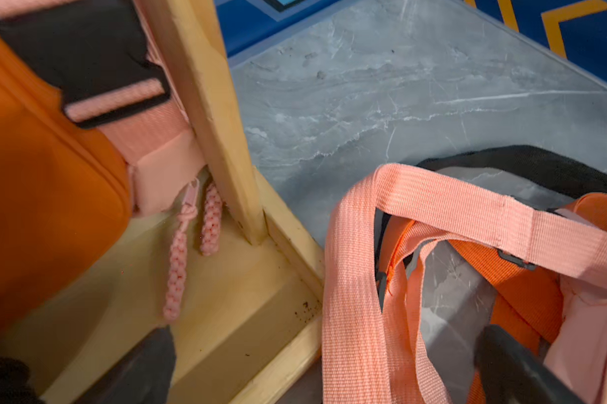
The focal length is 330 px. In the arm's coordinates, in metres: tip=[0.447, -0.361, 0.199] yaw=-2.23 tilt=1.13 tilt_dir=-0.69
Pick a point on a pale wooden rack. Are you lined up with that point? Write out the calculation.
Pale wooden rack: pixel (245, 329)
Where the gripper would land, going straight down: (313, 397)
Gap right in the image ≈ -0.053 m
Gap up in the image ≈ 0.039 m
Image right, in the arm's axes = (cos(yaw), sin(yaw)) = (cos(-2.23), sin(-2.23)) = (-0.612, -0.790)
Image up, in the arm's axes = (-sin(yaw), cos(yaw)) = (0.790, -0.612)
Move = gap right · image right + gap up · image up = -0.053 · (-0.612, -0.790) + 0.039 · (0.790, -0.612) = (0.063, 0.018) m
Goal = tip + move = (0.447, -0.361) + (0.063, 0.018) = (0.510, -0.343) m
Distance to move = √(0.063² + 0.018²) = 0.066 m
Lined up (within 0.02 m)? 0.066 ≥ 0.02, so no
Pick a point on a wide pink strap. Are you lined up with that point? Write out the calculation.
Wide pink strap: pixel (480, 215)
Where the gripper would land, going straight down: (313, 397)
Gap right in the image ≈ 0.116 m
Gap up in the image ≈ 0.096 m
Image right, in the arm's axes = (cos(yaw), sin(yaw)) = (cos(-2.23), sin(-2.23)) = (-0.612, -0.790)
Image up, in the arm's axes = (-sin(yaw), cos(yaw)) = (0.790, -0.612)
Move = gap right · image right + gap up · image up = 0.116 · (-0.612, -0.790) + 0.096 · (0.790, -0.612) = (0.005, -0.150) m
Goal = tip + move = (0.447, -0.361) + (0.005, -0.150) = (0.452, -0.511) m
Distance to move = √(0.005² + (-0.150)²) = 0.150 m
Lined up (within 0.02 m)? 0.150 ≥ 0.02, so no
